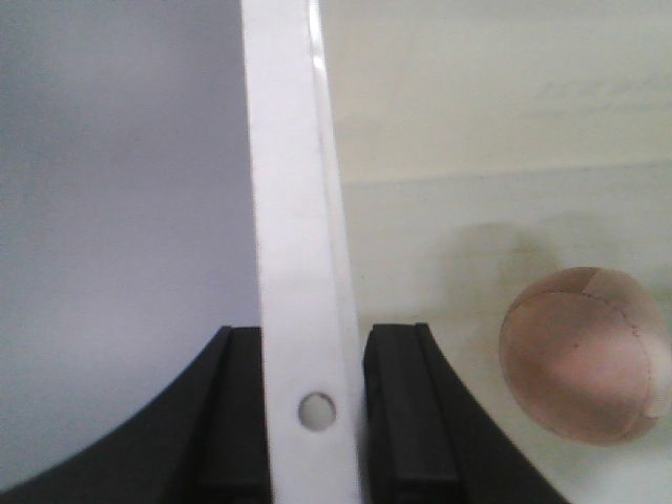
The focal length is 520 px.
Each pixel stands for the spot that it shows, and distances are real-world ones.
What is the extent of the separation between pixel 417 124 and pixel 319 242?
0.678 ft

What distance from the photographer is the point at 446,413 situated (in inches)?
3.27

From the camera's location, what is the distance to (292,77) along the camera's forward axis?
0.098 meters

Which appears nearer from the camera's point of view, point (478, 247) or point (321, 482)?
point (321, 482)

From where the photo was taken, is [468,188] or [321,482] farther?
[468,188]

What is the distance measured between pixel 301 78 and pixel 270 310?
0.146ft

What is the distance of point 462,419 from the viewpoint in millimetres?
82

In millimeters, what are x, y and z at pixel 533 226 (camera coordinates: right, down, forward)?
(137, -2, 340)

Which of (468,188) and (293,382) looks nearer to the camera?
(293,382)

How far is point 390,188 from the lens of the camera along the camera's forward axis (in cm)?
33.9

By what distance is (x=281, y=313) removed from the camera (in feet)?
0.271

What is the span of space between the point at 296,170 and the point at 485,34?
153mm

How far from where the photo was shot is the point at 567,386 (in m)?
0.243

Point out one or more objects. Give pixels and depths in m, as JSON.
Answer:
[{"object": "pink plush ball", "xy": [587, 356], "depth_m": 0.236}]

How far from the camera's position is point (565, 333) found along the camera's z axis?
0.803 ft

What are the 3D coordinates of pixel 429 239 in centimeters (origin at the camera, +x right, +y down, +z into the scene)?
(6.8, 0.7, 33.0)

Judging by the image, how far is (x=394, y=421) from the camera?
0.261 ft

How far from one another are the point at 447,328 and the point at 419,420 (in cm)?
23.8
